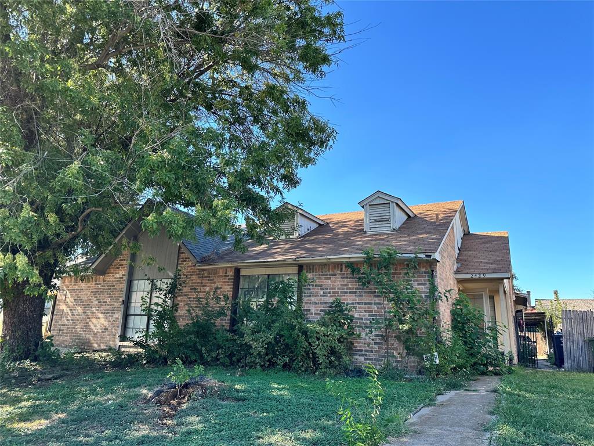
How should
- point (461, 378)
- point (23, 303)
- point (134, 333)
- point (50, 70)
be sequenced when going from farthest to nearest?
point (134, 333)
point (23, 303)
point (461, 378)
point (50, 70)

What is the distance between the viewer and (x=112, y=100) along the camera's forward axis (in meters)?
6.92

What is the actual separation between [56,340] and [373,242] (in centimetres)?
1312

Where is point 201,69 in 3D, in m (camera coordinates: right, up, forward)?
(-2.41, 3.88, 9.37)

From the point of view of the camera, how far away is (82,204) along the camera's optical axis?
26.0 ft

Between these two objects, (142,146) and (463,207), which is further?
(463,207)

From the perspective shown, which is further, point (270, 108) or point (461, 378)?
point (270, 108)

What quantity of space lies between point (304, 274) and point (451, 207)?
19.5ft

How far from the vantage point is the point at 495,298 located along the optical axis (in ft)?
42.5

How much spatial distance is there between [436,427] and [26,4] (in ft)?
28.0

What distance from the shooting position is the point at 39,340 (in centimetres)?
966

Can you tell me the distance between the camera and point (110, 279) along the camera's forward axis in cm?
1386

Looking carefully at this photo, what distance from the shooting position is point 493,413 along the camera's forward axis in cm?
513

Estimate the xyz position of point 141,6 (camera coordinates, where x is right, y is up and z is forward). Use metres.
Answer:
(-2.94, 4.10, 7.02)

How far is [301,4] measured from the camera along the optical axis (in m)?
9.14

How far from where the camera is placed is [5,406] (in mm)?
5727

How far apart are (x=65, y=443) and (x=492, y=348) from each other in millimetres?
9368

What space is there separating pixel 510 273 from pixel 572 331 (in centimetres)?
417

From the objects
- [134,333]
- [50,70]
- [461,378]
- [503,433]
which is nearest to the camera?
[503,433]

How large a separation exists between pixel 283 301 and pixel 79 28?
7313mm

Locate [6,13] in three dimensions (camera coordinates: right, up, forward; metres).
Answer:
(-5.03, 3.63, 6.41)

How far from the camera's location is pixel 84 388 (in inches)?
269

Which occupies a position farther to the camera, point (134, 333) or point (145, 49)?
point (134, 333)
